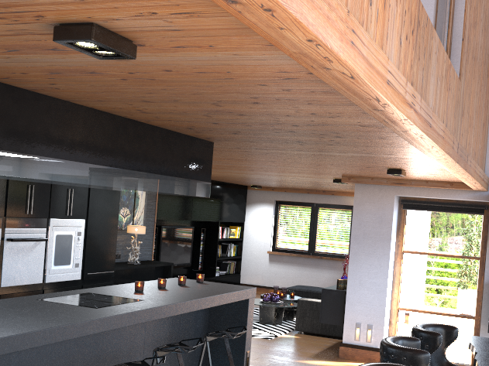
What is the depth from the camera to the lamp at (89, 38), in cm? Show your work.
Opposite edges: (54, 26), (136, 58)
Actual size parallel to the image plane ≈ 28.9 cm
Size in the image = √((136 − 54)² + (58 − 26)²) = 88 px
Focal length ≈ 690 px
Depth = focal length × actual size / size in the image = 690 × 28.9 / 88 = 226.6 cm
